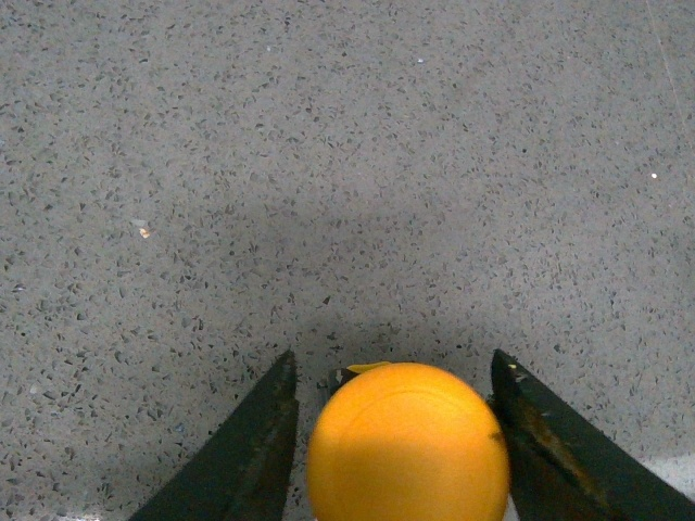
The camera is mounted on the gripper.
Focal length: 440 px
viewer distance to the spot at pixel (171, 423) (centimetres): 14.0
camera range to the spot at pixel (615, 37) (centimetres): 25.6
farther target (the spot at pixel (113, 406), the spot at pixel (457, 404)): spot at pixel (113, 406)
